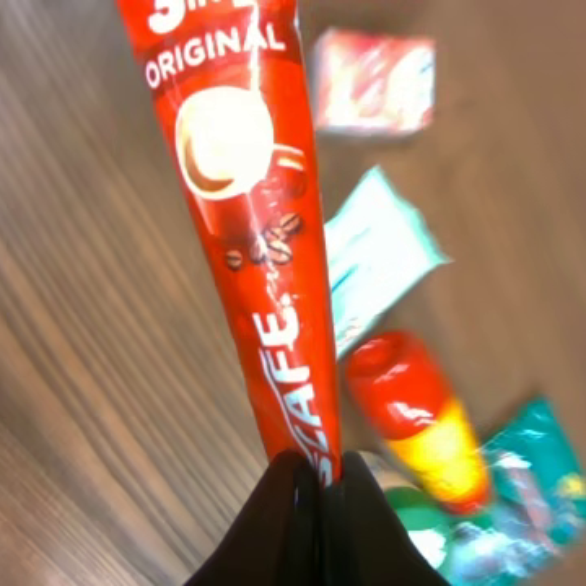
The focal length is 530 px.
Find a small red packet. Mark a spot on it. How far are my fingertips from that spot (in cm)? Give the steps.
Where the fingertips would meet: pixel (314, 481), depth ≈ 9.5 cm
Small red packet: pixel (371, 80), depth ≈ 32.5 cm
Ahead = object depth - fingertip depth = 32.5 - 9.5 = 23.0 cm
Right of the fingertips ≈ 3.3 cm
Down from the fingertips ≈ -16.6 cm
Total distance = sqrt(ahead^2 + right^2 + down^2) = sqrt(23.0^2 + 3.3^2 + (-16.6)^2) = 28.6 cm
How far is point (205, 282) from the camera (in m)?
0.330
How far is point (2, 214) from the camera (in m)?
0.286
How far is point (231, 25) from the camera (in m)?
0.078
